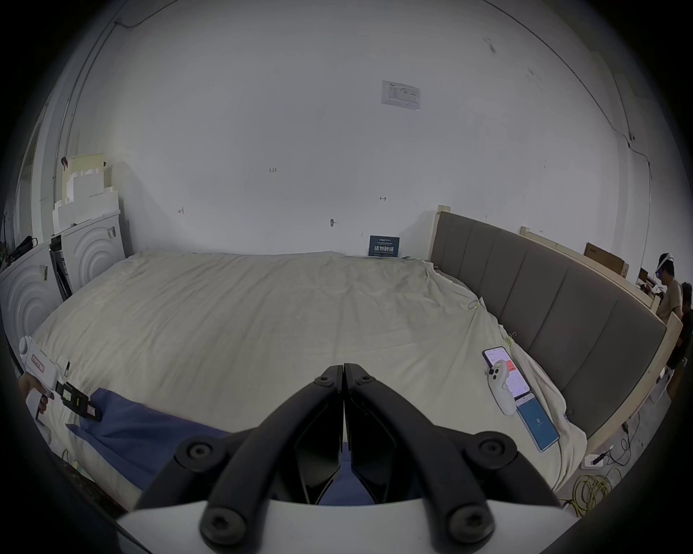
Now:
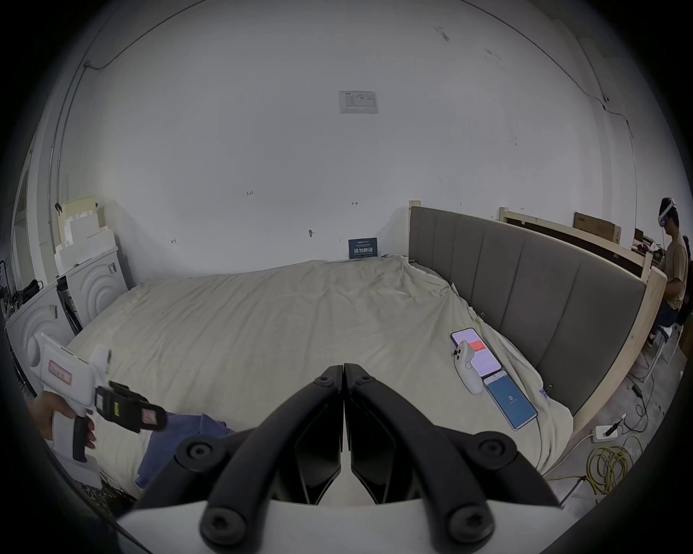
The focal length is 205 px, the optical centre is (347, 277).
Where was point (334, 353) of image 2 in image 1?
[366, 362]
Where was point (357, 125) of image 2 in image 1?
[397, 119]
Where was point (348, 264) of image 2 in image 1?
[368, 261]
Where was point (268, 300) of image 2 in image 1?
[284, 289]
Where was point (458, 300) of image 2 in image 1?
[488, 316]
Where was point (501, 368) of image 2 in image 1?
[530, 390]
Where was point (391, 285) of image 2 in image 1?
[418, 290]
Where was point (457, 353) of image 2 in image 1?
[493, 372]
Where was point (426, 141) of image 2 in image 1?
[462, 148]
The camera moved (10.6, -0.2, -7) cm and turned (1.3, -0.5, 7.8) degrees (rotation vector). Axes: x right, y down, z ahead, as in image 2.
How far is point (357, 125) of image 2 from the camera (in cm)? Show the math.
Match in image 1: (397, 119)
Lens distortion: too large to triangulate
Depth by eye ≈ 97.9 cm
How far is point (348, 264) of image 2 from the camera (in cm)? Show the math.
Match in image 1: (368, 261)
Lens distortion: small
Corrected for the turn = (368, 261) rotated by (-1.3, 0.5, -7.8) degrees = (368, 263)
Disparity in x = 368 − 348 = 20 px
Pixels from centre = 368 − 347 = 21 px
Depth = (focal length × move right − pixels from centre × move ahead) / disparity = (205 × 10.6 − 21 × (-7)) / 20 = (2173 − (-147)) / 20 = 2320 / 20 = 116.0 cm
